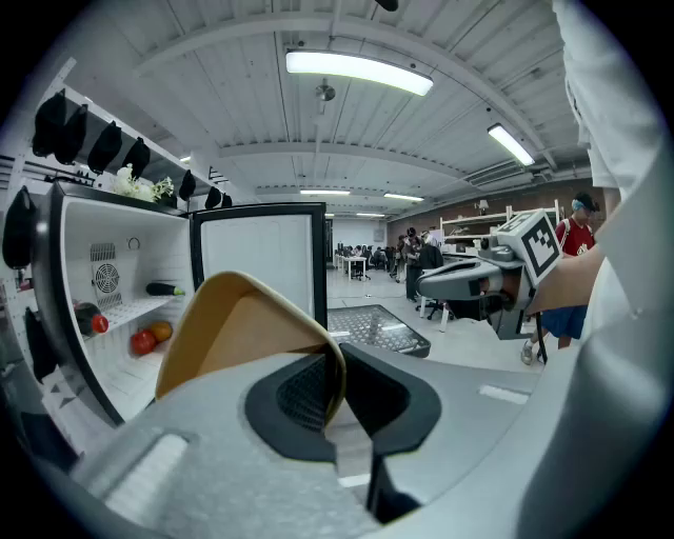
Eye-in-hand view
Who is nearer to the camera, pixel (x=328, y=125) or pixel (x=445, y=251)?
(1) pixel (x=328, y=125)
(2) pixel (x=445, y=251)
1
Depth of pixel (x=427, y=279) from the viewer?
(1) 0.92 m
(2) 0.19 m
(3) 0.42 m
2
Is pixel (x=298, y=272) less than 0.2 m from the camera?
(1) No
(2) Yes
1
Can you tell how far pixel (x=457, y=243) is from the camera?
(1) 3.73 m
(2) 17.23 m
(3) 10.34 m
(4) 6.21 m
1
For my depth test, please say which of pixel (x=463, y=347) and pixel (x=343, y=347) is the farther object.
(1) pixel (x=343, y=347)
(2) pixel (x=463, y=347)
2
